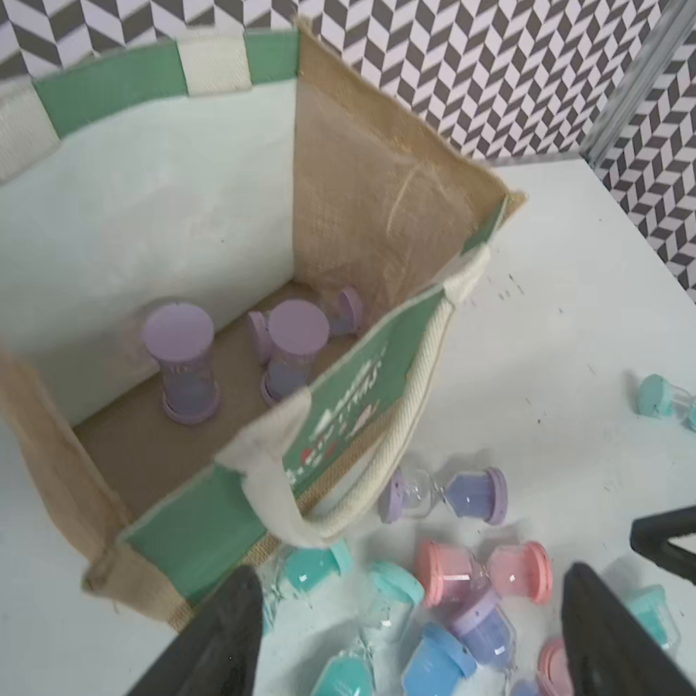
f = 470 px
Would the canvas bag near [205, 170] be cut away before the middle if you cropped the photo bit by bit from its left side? yes
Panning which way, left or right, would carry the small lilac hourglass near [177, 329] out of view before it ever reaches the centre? right
